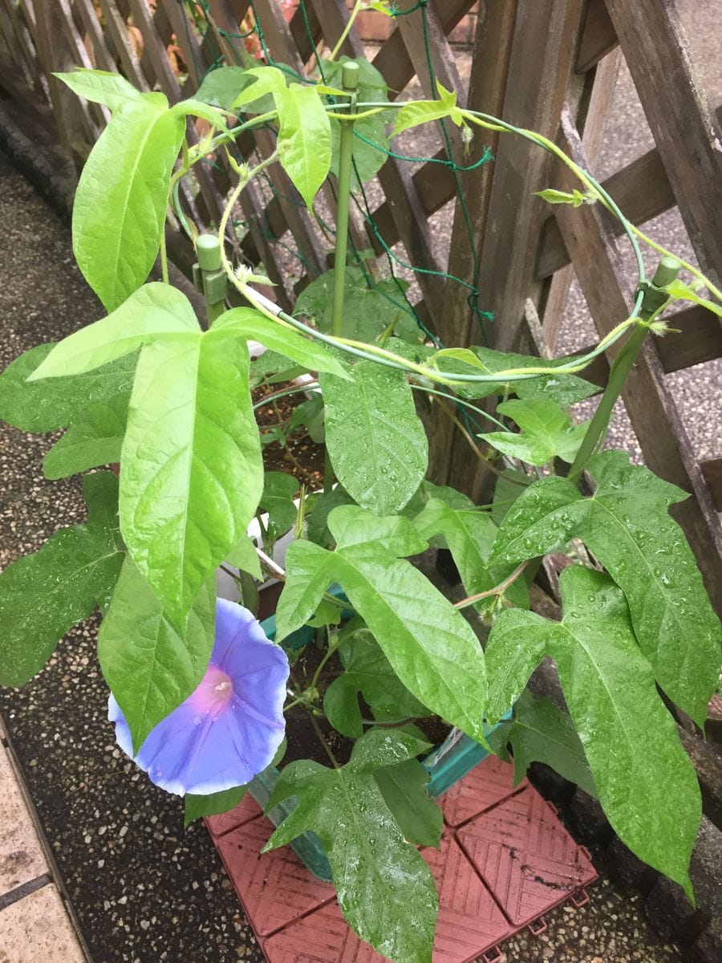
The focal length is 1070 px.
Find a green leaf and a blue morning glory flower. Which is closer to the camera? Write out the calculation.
Green leaf: at (607, 716), depth ≈ 50.9 cm
Blue morning glory flower: at (220, 714), depth ≈ 57.0 cm
Depths: 50.9 < 57.0
Answer: green leaf
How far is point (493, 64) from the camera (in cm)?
67.6
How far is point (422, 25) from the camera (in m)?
0.71
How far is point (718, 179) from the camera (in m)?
0.57
